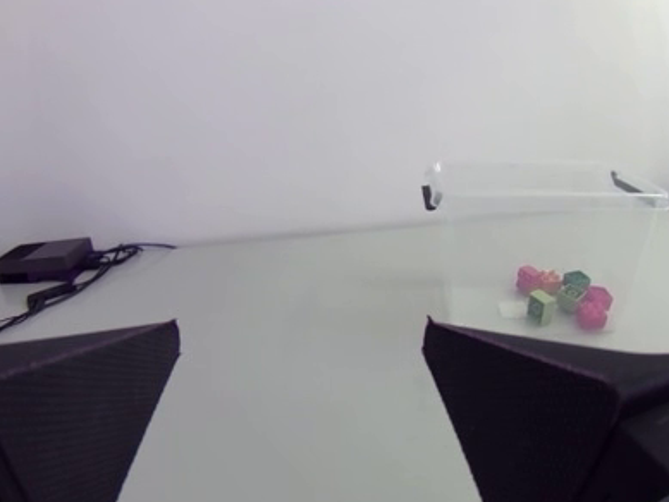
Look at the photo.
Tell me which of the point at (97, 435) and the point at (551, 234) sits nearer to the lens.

The point at (97, 435).

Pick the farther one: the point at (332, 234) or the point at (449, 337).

The point at (332, 234).

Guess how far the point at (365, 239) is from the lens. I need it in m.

0.757 m.

